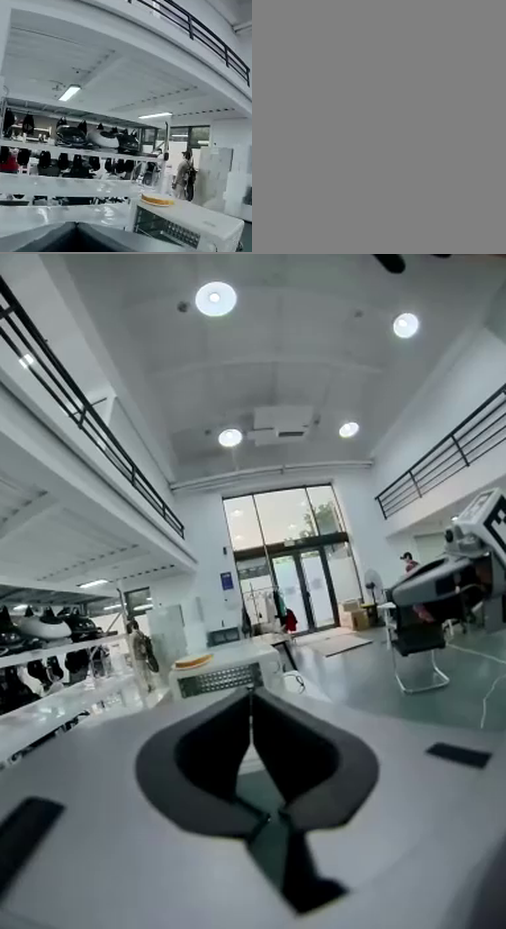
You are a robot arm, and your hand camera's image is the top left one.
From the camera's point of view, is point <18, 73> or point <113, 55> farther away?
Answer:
Point <18, 73> sits farther back.
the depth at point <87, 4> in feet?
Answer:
5.0 ft or so.
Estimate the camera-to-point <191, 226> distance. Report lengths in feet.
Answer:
About 1.7 ft.
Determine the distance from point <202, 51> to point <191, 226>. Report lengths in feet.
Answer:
Straight line: 8.3 ft.
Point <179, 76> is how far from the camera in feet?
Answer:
I'd say 8.2 ft.
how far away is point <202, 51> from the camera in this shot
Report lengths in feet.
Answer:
That's 7.9 ft.
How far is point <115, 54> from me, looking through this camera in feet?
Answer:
7.8 ft from the camera.
